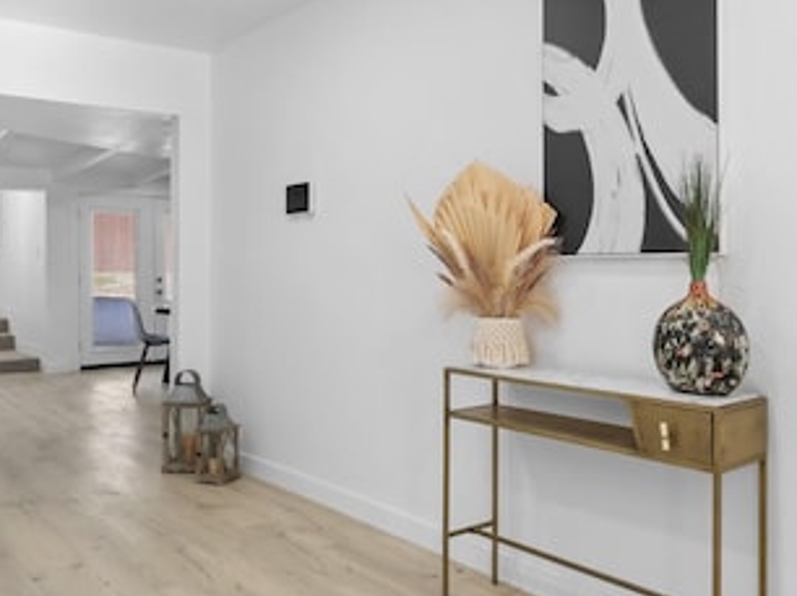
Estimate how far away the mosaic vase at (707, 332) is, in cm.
204.9
